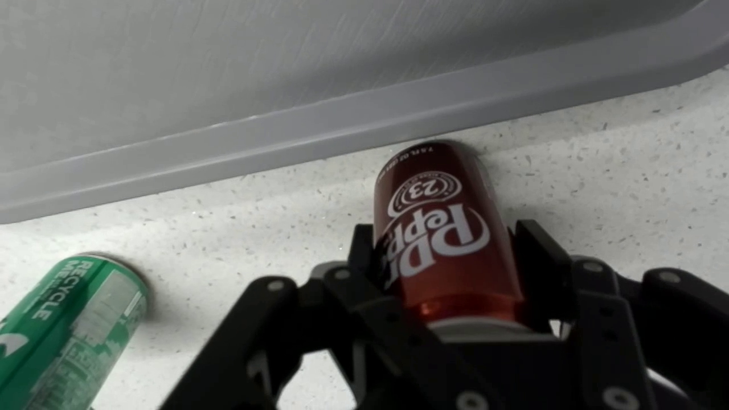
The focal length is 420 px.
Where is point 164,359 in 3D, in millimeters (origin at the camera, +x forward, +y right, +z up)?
(296, -145, -114)

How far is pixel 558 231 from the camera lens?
22.4cm

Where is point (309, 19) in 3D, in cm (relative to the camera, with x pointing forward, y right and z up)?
(16.5, -2.3, 7.2)

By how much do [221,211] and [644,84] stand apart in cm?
20.1

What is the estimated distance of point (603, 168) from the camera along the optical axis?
0.202 meters

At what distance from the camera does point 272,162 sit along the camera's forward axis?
0.184 meters

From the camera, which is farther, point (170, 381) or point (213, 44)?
point (170, 381)

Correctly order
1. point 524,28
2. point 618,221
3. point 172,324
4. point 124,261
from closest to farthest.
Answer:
point 524,28, point 618,221, point 124,261, point 172,324

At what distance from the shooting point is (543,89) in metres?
0.164

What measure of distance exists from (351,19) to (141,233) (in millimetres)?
165

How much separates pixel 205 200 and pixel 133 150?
41mm

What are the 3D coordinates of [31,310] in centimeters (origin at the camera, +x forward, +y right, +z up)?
(20.0, -16.2, -5.3)

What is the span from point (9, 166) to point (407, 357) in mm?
229

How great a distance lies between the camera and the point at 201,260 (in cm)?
24.2

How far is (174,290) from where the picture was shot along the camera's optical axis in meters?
0.257

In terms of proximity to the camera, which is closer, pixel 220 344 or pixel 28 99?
pixel 220 344

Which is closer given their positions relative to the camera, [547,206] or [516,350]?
[516,350]

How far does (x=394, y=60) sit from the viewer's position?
17.3 cm

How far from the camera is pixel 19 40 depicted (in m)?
0.172

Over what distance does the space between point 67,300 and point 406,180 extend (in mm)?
181

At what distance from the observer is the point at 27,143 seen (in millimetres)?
199

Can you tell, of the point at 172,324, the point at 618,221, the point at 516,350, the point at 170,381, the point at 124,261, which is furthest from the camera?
the point at 170,381

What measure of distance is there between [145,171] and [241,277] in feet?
0.284
